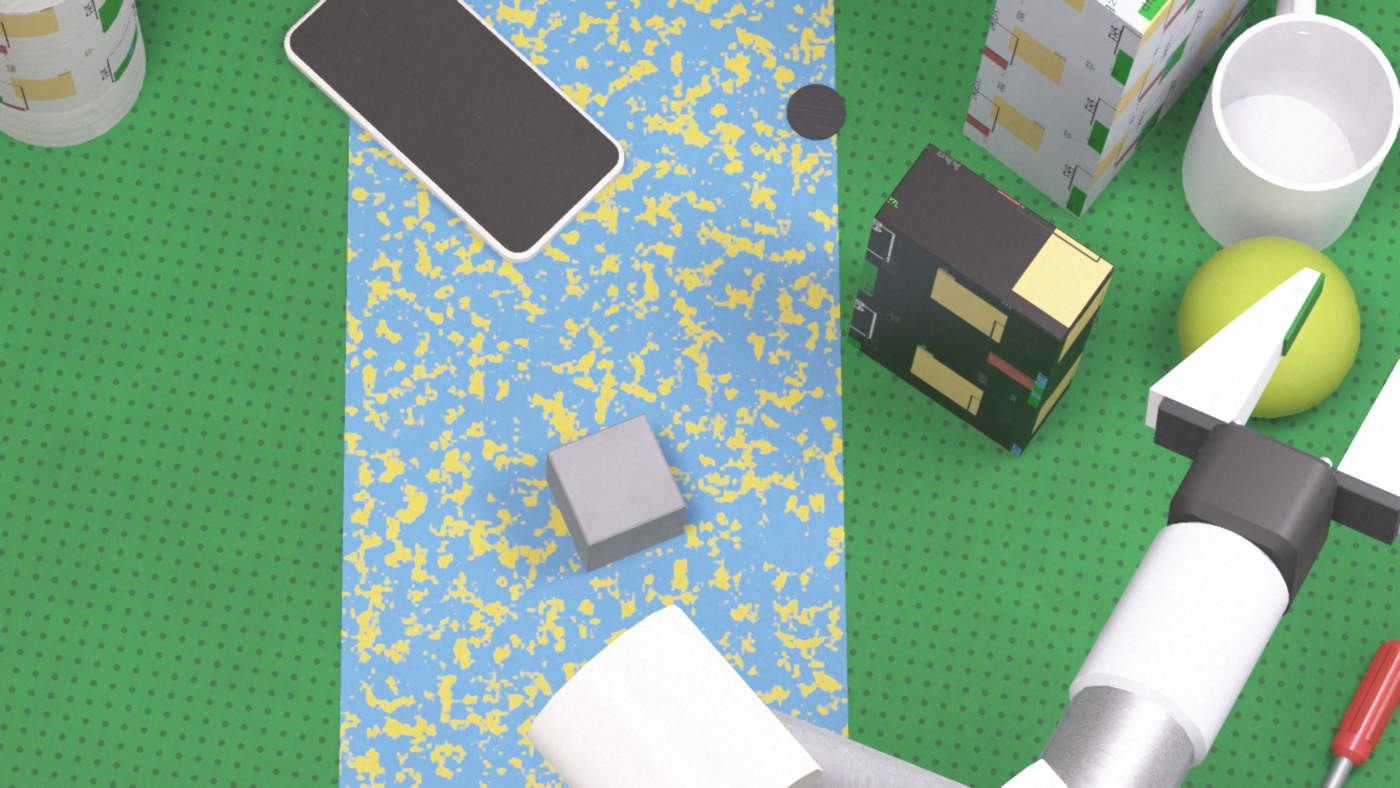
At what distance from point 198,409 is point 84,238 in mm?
91

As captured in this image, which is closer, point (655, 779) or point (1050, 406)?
point (655, 779)

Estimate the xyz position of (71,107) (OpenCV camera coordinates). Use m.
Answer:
(-0.262, -0.119, 1.845)

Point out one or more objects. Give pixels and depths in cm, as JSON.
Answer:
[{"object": "phone", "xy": [460, 114], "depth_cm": 188.6}, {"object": "coin", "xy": [816, 112], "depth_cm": 189.9}]

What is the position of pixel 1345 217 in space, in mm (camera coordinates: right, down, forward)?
(271, -74, 1862)

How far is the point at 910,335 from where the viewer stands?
1812mm

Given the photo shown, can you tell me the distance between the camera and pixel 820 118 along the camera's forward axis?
6.228 feet

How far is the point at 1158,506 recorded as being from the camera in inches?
73.02

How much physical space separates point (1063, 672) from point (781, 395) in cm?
16.6

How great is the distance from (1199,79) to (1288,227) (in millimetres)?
98

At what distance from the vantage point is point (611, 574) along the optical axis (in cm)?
183.6

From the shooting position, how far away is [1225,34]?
190.5cm

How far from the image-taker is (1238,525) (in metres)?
1.519

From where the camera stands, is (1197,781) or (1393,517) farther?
(1197,781)

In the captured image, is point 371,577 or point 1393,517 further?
point 371,577

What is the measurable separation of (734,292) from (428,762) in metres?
0.240

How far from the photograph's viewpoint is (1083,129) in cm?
180.7

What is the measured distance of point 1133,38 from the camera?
1.700 meters
